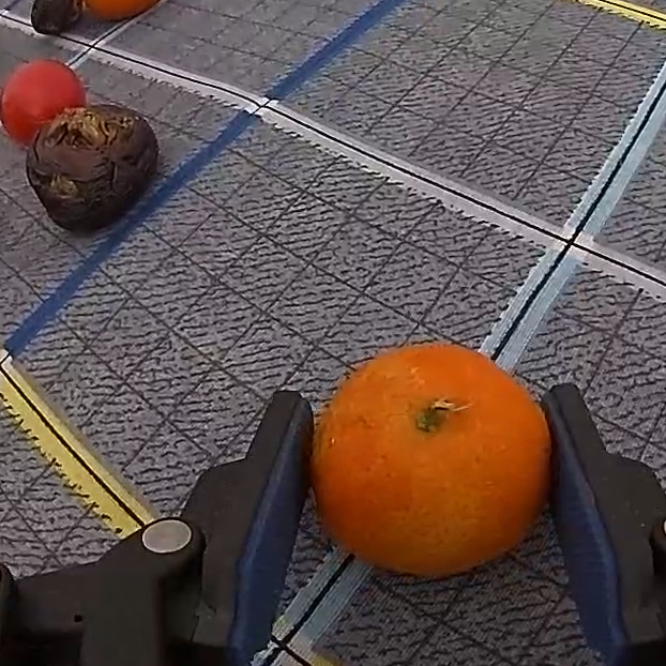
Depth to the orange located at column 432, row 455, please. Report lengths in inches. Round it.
4 in
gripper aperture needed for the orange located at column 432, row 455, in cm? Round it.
4 cm
